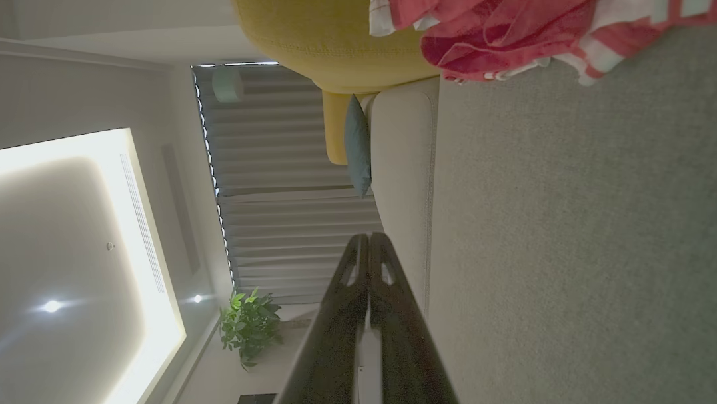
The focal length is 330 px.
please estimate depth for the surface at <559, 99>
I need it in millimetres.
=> About 167 millimetres.
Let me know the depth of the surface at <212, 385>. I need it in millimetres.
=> Roughly 3165 millimetres.
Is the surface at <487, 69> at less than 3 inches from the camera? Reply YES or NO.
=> NO
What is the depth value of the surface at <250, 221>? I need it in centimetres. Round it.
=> Roughly 408 centimetres from the viewpoint.
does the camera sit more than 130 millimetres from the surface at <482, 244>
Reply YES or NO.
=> YES
